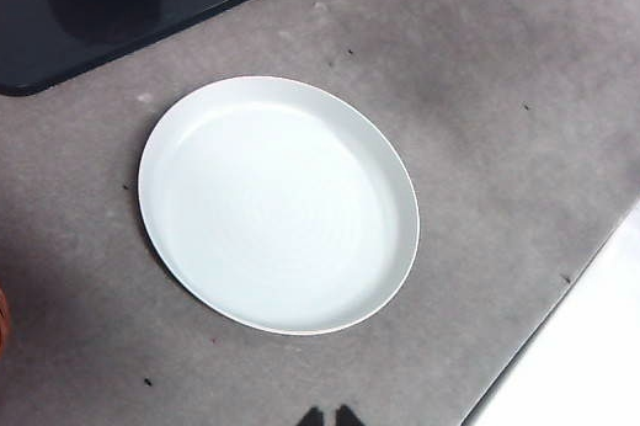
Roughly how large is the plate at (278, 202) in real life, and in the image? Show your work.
Physical size ~ 18.6 cm
Edges: (176, 103), (380, 307)
Apparent size = sqrt((380 - 176)**2 + (307 - 103)**2) = 288 px
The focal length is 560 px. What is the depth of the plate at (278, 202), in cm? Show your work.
Depth = focal length * physical size / apparent size = 560 * 18.6 / 288 = 36.2 cm
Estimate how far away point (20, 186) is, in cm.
32.5
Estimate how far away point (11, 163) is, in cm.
32.8
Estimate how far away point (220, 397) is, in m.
0.32
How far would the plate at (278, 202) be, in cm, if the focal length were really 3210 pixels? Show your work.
Depth = focal length * physical size / apparent size = 3210 * 18.6 / 288 = 207.3 cm
